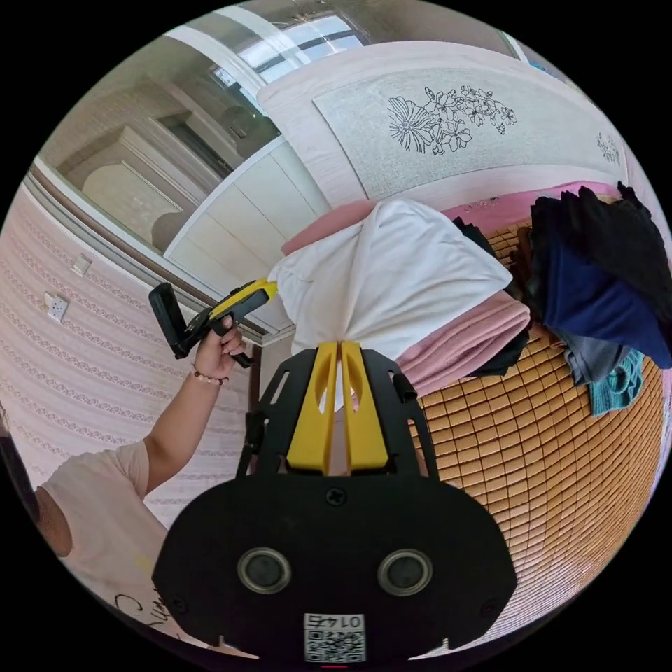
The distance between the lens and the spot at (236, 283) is 1.228 meters.
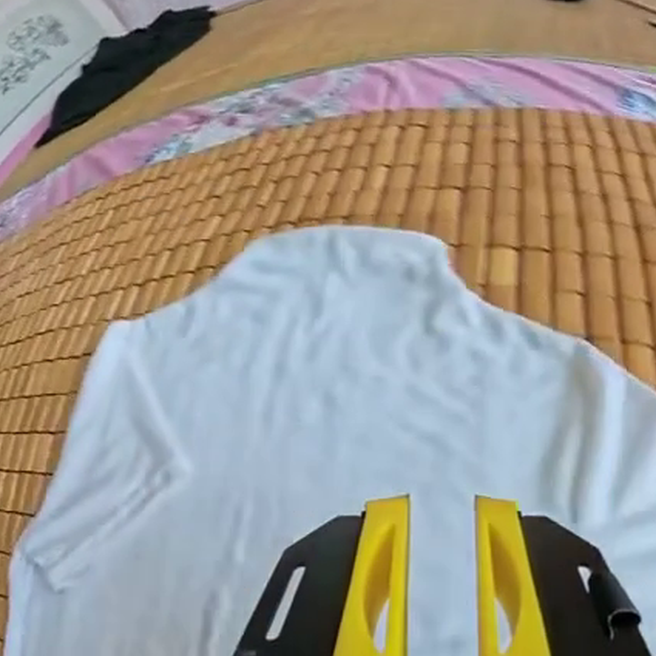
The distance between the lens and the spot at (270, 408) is 0.296 meters.
